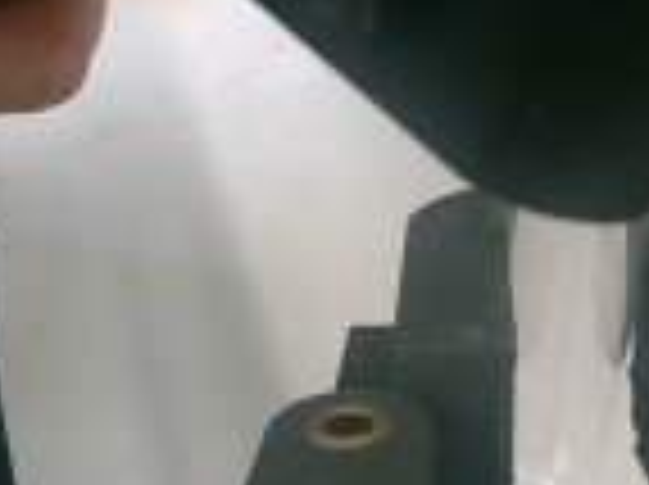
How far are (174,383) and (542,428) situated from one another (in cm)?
14.7

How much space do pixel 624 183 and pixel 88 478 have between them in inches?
7.04

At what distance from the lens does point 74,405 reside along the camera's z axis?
232 millimetres

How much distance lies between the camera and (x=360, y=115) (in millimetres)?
275

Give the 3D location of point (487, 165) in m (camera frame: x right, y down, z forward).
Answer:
(0.011, -0.005, 0.065)

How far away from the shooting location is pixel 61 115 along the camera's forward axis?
299mm

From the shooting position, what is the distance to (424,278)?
8.6cm

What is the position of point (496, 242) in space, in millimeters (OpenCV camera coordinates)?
(16, 0, 90)

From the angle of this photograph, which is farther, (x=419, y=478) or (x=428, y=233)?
(x=428, y=233)

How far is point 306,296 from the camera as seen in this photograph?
238mm

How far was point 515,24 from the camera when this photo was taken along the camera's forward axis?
0.057 m

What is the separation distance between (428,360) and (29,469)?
0.551 feet

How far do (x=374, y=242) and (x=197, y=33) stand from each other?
10.4 centimetres

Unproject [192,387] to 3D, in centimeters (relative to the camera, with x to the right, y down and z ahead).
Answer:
(-2.8, 3.3, 22.8)

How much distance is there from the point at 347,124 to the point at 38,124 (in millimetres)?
89

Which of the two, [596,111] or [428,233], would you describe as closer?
[596,111]

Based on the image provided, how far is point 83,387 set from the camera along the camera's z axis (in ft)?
0.771

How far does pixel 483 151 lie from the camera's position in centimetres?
6.5

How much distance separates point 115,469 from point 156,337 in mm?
34

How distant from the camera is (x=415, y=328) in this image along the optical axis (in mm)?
79
